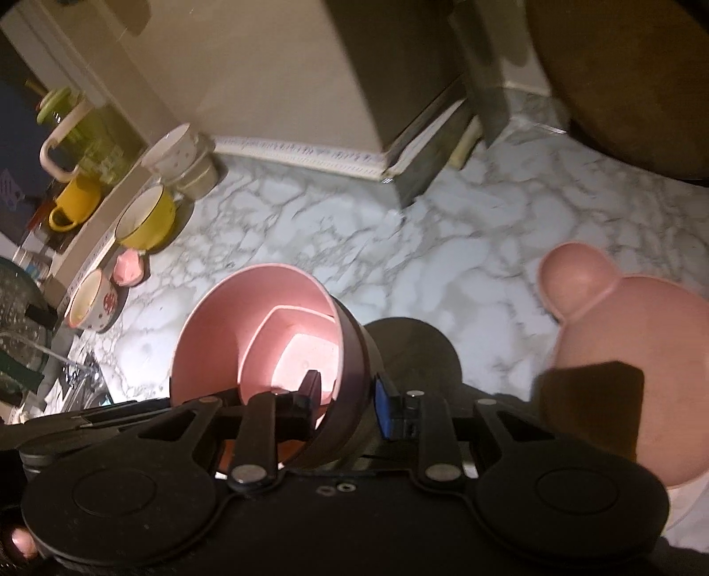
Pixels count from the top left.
What is the depth value of the bear-shaped pink plate at <621, 337>?
0.192 metres
What's the depth to the spot at pixel <539, 89>?
0.322 metres
what is distance of the spot at pixel <165, 252> to the camera
0.509 metres
Do you think the spot at pixel <99, 268> or the spot at pixel <400, 320> is closer to the camera?
the spot at pixel <400, 320>
Out of the spot at pixel <335, 548> and the spot at pixel <619, 282>, which one is the farther away?
the spot at pixel <619, 282>
please estimate depth for the spot at pixel <556, 397>
0.188 metres
